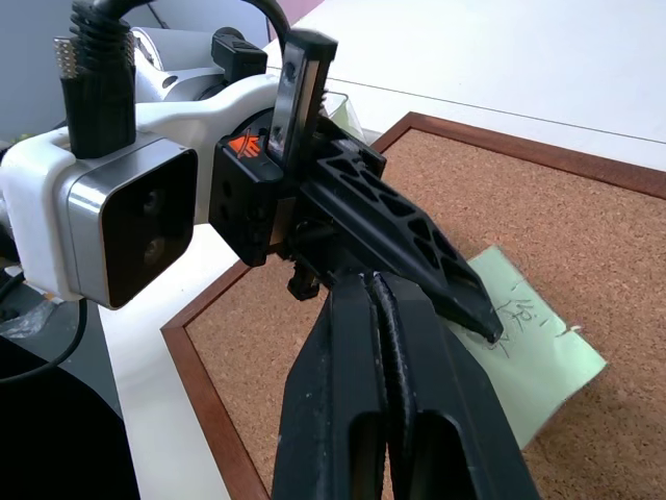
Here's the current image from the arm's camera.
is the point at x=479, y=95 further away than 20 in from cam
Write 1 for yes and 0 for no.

0

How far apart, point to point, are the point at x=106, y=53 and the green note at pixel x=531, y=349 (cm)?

~13.2 cm

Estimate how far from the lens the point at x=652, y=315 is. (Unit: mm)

Close to 182 mm.

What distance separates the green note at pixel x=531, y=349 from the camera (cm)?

Somewhere near 11.5 cm.

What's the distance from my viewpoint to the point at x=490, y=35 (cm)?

Roughly 43.1 cm from the viewpoint.

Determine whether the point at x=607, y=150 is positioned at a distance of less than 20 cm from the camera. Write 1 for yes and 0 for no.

0

